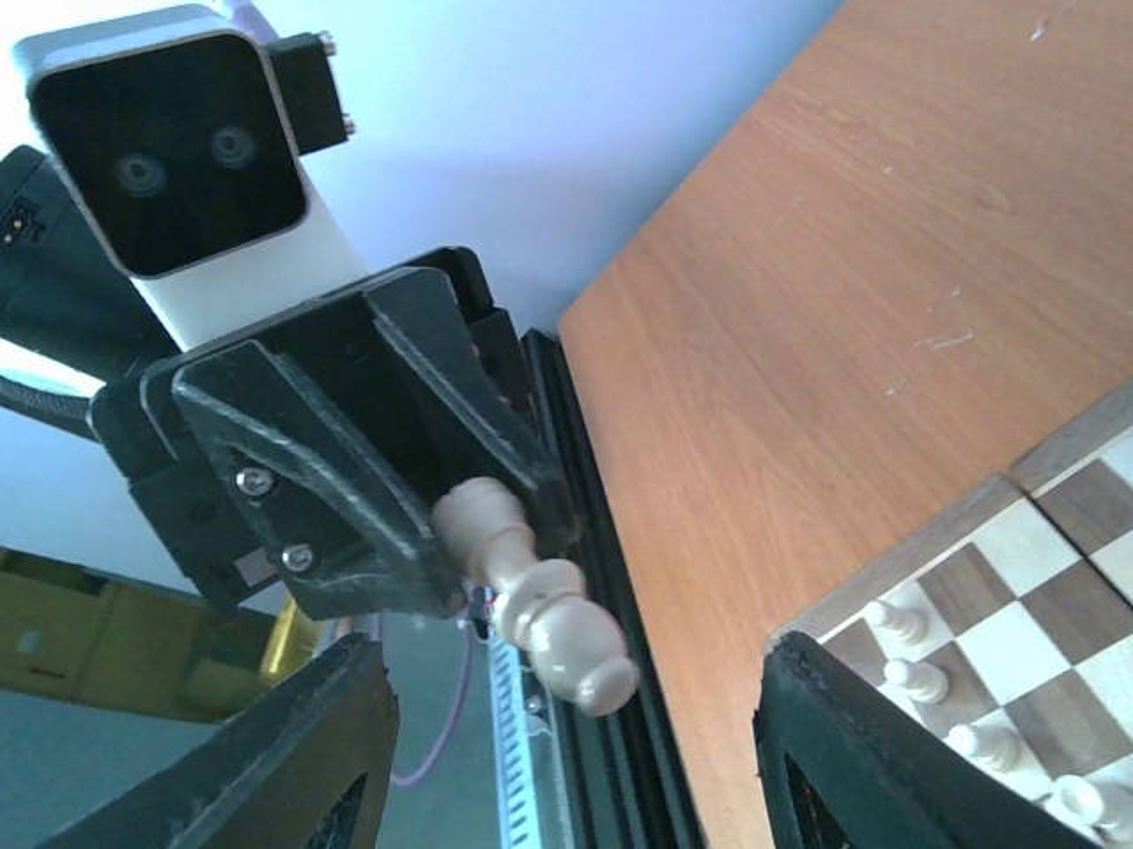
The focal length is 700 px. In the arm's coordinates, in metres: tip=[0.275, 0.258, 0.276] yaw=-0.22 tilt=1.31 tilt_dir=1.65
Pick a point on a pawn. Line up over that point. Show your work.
Pawn: pixel (923, 681)
Spot straight below the gripper: (574, 668)
Gap right in the picture ≈ -0.044 m (measured parallel to the ground, though from here the point appears right of the landing spot)
Gap up in the picture ≈ 0.072 m
Picture right, in the arm's axes = (cos(yaw), sin(yaw)) = (cos(-0.22), sin(-0.22)) = (0.976, -0.218)
Picture up, in the arm's axes = (-sin(yaw), cos(yaw)) = (0.218, 0.976)
Move = gap right · picture right + gap up · picture up = -0.044 · (0.976, -0.218) + 0.072 · (0.218, 0.976) = (-0.027, 0.080) m
New position = tip + move = (0.275, 0.258) + (-0.027, 0.080) = (0.248, 0.338) m
Length of the move = √((-0.027)² + 0.080²) = 0.084 m
Already lined up (within 0.02 m)? 0.084 ≥ 0.02, so no
